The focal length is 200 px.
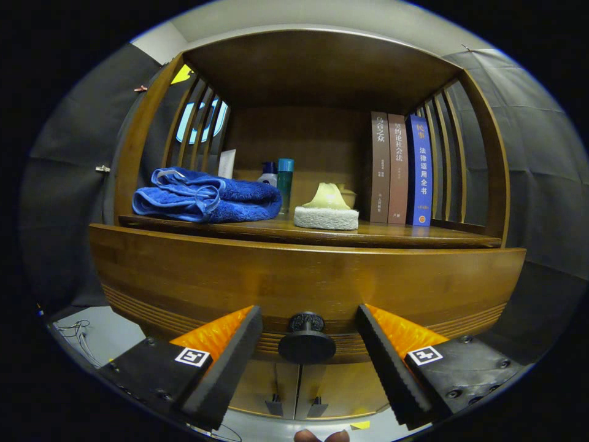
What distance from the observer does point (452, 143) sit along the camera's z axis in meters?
0.302

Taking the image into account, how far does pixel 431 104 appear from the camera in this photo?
0.336m

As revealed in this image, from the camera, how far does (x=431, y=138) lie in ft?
1.094

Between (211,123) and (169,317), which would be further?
(211,123)

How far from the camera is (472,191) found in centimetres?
61.2

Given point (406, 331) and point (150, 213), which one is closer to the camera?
point (406, 331)

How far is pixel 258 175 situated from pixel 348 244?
0.428m

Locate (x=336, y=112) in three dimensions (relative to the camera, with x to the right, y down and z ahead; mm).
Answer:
(116, -372, 508)

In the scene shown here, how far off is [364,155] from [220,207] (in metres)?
0.414

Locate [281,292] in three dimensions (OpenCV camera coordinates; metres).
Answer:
(-0.010, 0.059, 0.137)

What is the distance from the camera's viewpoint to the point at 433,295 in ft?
0.428

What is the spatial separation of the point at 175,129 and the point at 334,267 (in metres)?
0.383

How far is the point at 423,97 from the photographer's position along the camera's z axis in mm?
334

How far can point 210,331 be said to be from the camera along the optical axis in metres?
0.095

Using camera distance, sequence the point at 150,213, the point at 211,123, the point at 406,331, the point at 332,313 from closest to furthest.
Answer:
the point at 406,331
the point at 332,313
the point at 150,213
the point at 211,123

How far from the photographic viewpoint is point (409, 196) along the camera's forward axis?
1.158 feet

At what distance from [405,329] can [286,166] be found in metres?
0.424
